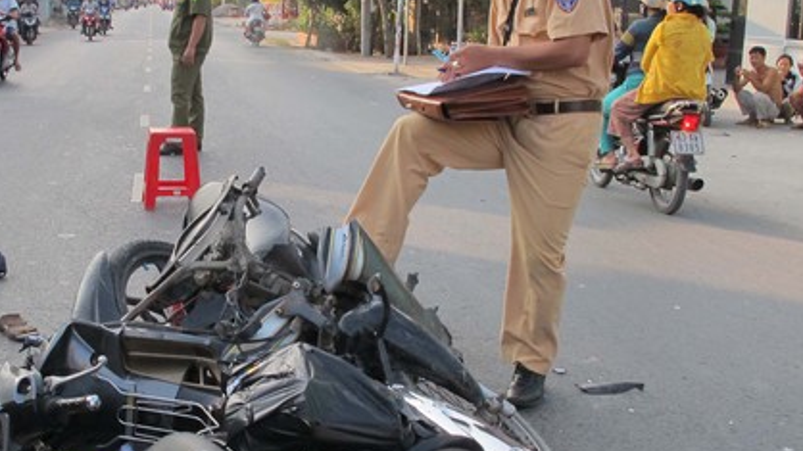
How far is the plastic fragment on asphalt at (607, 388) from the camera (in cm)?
471.9
